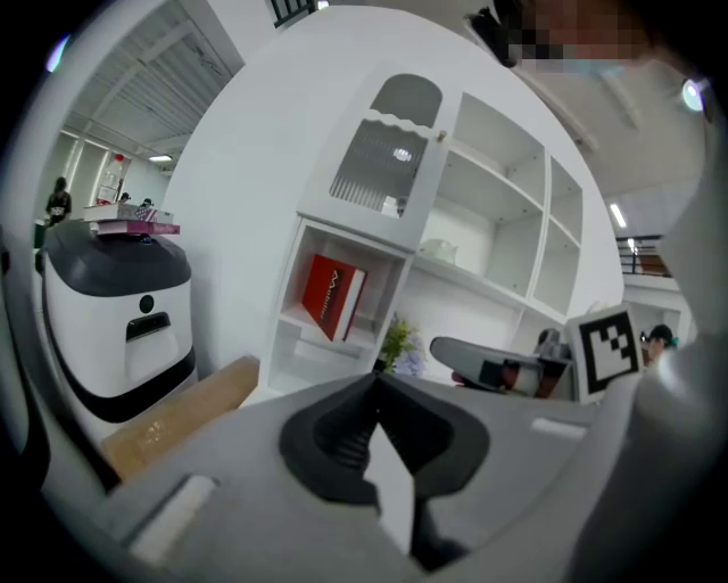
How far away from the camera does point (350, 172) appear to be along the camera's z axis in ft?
1.19

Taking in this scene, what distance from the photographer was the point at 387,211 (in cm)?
37.8

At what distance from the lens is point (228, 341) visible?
0.65 metres

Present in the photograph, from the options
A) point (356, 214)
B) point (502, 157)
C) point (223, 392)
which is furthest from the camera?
point (502, 157)

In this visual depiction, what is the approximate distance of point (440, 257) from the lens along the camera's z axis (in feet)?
1.65

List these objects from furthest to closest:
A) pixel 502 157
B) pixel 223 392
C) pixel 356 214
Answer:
1. pixel 502 157
2. pixel 223 392
3. pixel 356 214

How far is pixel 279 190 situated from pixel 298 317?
1.695 ft

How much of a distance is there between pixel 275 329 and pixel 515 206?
0.85 metres

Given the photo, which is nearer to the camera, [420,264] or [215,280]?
[420,264]

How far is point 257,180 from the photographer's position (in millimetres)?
574

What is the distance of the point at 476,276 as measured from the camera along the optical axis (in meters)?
0.41

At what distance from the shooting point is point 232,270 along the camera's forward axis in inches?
24.18

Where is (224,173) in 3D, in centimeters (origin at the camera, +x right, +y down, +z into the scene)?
(-66.0, -53.8, 56.4)

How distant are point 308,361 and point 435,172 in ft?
2.49

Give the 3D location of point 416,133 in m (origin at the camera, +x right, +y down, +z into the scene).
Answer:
(0.129, -0.408, 0.347)

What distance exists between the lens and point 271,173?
573 mm

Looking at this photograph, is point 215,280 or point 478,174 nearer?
point 478,174

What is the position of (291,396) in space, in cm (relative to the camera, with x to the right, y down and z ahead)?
(-3.8, 5.3, 7.3)

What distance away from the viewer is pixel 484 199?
1.675ft

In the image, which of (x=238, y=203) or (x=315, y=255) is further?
(x=238, y=203)

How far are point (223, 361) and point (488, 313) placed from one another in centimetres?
127.3

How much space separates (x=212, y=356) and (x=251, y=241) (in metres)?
0.62

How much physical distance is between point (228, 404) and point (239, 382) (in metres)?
0.12
